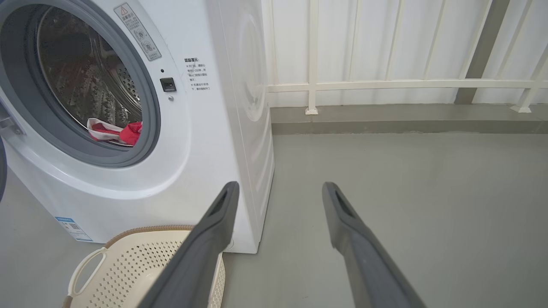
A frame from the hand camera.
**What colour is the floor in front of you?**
Grey

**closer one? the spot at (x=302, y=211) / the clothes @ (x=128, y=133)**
clothes @ (x=128, y=133)

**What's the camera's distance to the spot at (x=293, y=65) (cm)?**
117.3

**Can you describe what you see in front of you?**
A white front-loading appliance with a round opening stands on the left, with a few red and white fabric items inside its drum. A woven-look basket with holes sits on the grey floor below it, and a pale railing runs along the back. My two dark gripper fingers reach in from the bottom of the view, with nothing between them.

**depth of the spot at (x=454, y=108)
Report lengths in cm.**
115.3

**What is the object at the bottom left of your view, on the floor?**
A basket with holes

